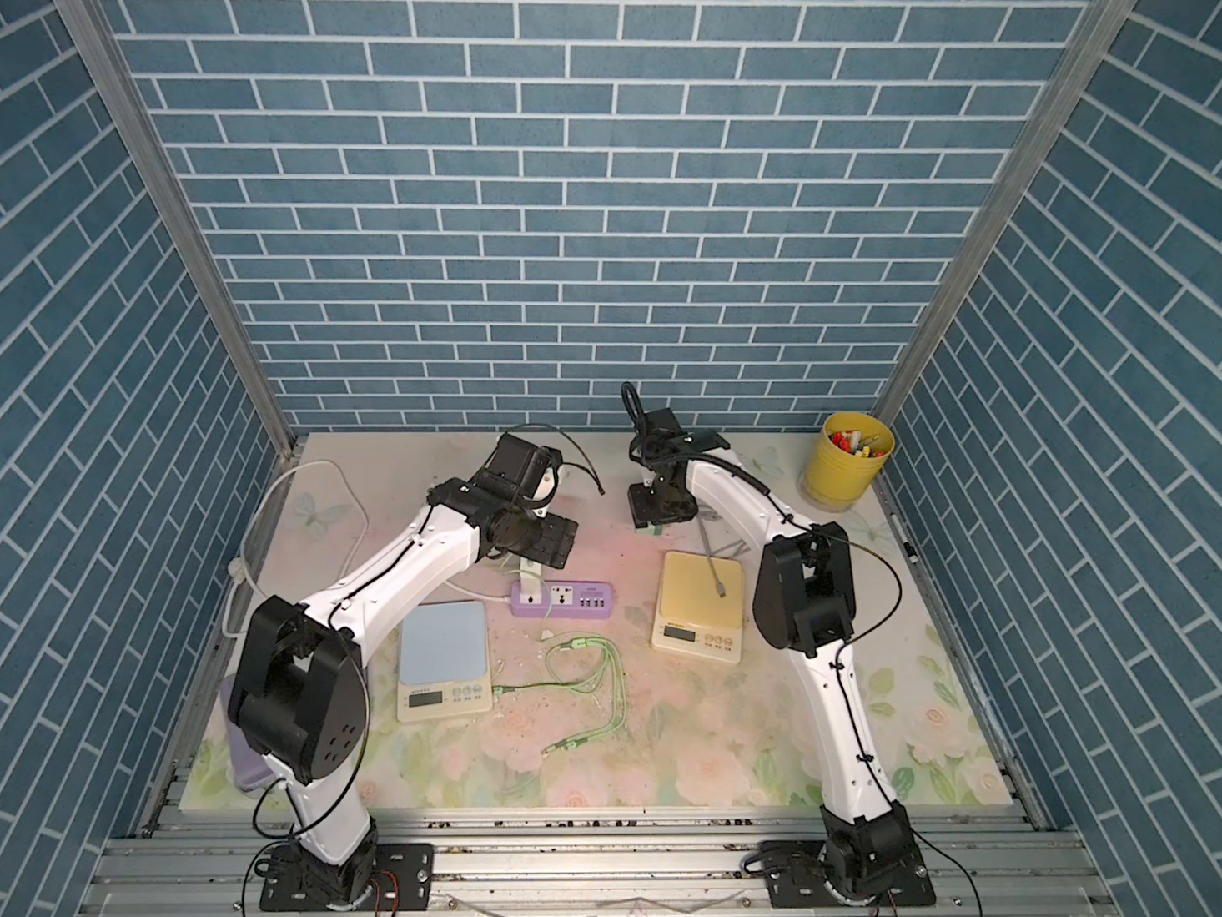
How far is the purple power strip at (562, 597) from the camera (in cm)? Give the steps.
True size ~ 16.5 cm
Endpoints: (510, 597), (614, 597)
Size in pixels = 614 - 510 = 104 px
Focal length ~ 610 px
Depth = focal length * true size / size in pixels = 610 * 16.5 / 104 = 96.8 cm
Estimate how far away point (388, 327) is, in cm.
106.8
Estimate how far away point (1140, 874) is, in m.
0.698
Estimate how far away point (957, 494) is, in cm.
100.9
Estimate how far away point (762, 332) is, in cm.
108.3
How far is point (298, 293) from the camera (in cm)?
101.5
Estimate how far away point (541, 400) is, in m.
1.197
